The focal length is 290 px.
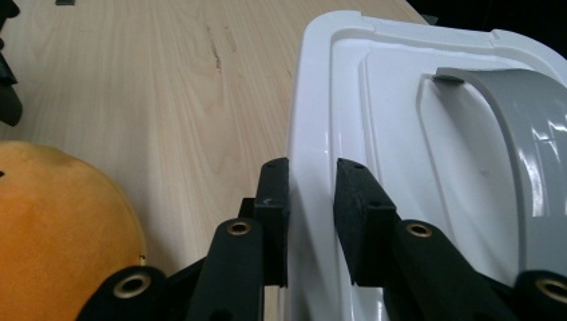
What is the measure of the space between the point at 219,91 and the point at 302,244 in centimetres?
26.5

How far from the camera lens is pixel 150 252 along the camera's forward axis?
0.726ft

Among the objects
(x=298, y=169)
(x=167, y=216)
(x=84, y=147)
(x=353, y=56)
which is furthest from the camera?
(x=84, y=147)

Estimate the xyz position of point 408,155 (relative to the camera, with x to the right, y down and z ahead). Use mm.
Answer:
(74, -3, 172)

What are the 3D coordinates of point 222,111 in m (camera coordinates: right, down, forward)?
(-0.065, -0.052, 0.310)

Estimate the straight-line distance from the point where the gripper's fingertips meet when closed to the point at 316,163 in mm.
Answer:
14

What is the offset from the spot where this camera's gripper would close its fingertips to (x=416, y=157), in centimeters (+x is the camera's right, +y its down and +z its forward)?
(7.0, -0.8, 6.0)

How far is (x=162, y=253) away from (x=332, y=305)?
17.4 cm

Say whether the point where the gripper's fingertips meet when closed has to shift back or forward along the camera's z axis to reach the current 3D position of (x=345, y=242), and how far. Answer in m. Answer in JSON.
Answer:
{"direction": "back", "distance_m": 0.024}

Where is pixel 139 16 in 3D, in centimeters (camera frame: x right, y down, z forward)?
(-19.6, -19.6, 39.4)

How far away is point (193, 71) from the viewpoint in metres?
0.342

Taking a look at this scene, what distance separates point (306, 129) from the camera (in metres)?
0.141

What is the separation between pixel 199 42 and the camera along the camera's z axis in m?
0.374

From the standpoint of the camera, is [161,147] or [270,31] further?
[270,31]

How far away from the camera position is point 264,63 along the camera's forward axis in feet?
1.191

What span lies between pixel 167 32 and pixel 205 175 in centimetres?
23.0

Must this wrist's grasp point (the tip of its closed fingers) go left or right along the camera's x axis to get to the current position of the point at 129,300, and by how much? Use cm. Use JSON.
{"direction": "left", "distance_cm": 3.7}

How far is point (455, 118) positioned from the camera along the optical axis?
0.179 m

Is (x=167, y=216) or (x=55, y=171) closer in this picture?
(x=55, y=171)

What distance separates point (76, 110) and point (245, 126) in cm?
17.0

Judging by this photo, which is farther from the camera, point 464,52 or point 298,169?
point 464,52

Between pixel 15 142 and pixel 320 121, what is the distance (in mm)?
165

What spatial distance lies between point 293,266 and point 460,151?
0.438ft

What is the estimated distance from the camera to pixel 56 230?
0.442ft

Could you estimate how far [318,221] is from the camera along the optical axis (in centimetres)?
10.4

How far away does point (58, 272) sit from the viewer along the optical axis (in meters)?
0.129

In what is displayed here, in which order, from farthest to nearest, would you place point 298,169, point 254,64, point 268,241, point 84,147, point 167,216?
point 254,64 > point 84,147 > point 167,216 > point 298,169 > point 268,241
